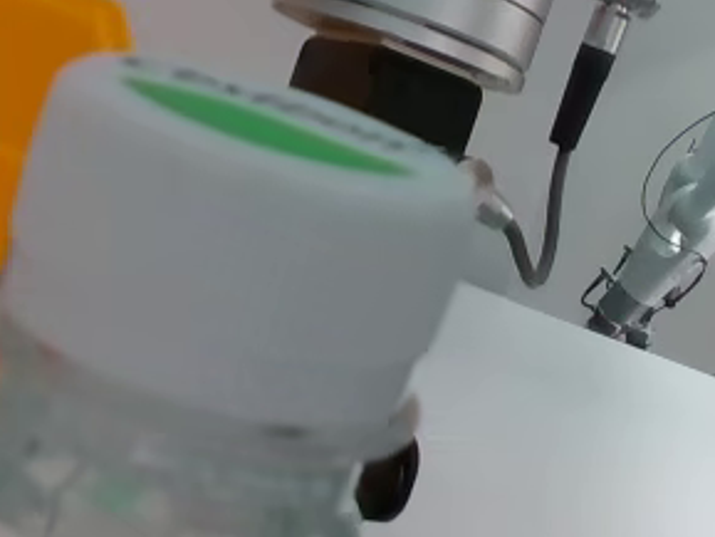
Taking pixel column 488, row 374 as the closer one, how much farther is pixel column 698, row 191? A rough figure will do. about 1294 mm
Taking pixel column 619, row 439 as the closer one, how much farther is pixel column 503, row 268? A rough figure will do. about 223 mm
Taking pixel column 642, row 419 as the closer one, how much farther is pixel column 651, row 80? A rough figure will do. about 2026 mm
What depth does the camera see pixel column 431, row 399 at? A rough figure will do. about 601 mm
